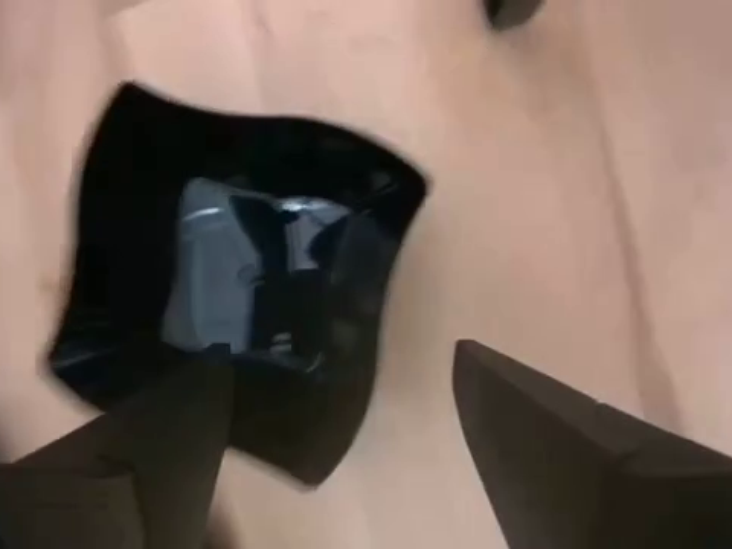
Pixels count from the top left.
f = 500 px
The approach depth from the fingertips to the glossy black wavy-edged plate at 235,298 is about 0.3 in.
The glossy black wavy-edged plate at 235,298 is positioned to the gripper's left.
